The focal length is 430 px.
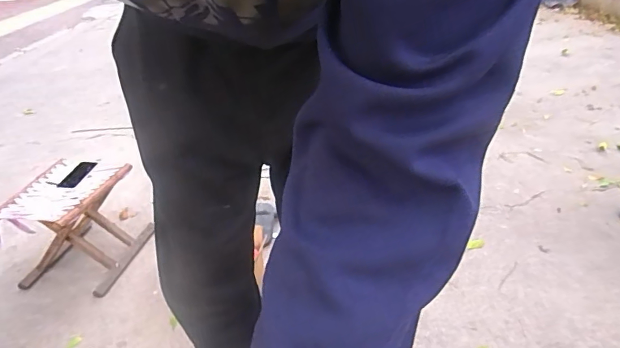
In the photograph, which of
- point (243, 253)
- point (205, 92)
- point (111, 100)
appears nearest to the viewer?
point (205, 92)

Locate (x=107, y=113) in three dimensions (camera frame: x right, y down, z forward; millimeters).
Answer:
(-1180, -351, 2488)

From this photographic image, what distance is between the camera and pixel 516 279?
49.11 inches

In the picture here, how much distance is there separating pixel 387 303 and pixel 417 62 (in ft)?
0.386

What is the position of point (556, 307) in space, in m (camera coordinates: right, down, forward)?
(0.657, 0.356, 1.150)

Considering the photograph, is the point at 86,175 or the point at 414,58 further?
the point at 86,175

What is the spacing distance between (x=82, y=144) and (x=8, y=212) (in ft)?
2.876

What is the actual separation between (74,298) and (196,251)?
2.768 feet

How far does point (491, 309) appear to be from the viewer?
1.142m

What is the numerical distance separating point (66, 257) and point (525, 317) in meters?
1.369

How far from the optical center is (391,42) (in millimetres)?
185

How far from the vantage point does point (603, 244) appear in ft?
4.328

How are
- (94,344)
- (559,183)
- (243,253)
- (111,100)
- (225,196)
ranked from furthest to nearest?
(111,100) → (559,183) → (94,344) → (243,253) → (225,196)

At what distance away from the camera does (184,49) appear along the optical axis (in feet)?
1.638

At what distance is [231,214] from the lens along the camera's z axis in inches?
23.81

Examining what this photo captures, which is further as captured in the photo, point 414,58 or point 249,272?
point 249,272

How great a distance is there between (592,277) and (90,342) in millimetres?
1361

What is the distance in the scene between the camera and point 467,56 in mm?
179

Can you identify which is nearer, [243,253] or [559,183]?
[243,253]

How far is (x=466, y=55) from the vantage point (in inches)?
7.04

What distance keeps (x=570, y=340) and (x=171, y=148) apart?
106.4 cm

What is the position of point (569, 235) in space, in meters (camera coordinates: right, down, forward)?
(0.831, 0.198, 1.377)

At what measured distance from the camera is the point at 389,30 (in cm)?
18.5
